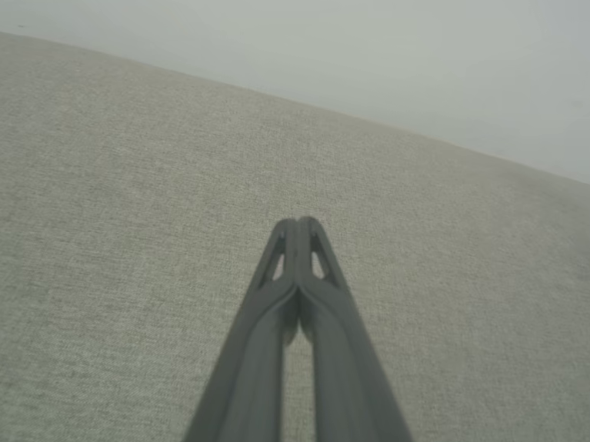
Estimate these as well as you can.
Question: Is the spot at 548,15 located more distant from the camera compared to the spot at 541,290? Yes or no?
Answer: Yes.

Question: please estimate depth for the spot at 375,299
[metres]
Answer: 0.243 m.

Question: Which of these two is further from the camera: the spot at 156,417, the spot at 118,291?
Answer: The spot at 118,291.

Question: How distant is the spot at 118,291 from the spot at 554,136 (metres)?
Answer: 0.772 m.

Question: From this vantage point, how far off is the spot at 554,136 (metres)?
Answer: 0.672 m.

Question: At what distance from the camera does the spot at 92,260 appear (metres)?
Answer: 0.214 m.

